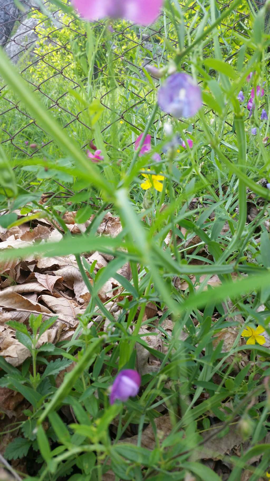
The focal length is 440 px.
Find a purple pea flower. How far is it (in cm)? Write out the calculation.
Position in the image: (179, 96)
Edges: (166, 79), (194, 115)
Size in the image = √((194 − 166)² + (115 − 79)²) = 46 px
Physical size ≈ 2.1 cm
Depth = focal length × physical size / size in the image = 440 × 2.1 / 46 = 20.1 cm
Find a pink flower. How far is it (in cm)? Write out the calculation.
Position in the image: (125, 386)
Edges: (110, 403), (136, 371)
Size in the image = √((136 − 110)² + (403 − 371)²) = 41 px
Physical size ≈ 2.0 cm
Depth = focal length × physical size / size in the image = 440 × 2.0 / 41 = 21.5 cm
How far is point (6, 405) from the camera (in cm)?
28.1
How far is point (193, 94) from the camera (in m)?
0.197
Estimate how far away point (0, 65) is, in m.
0.161
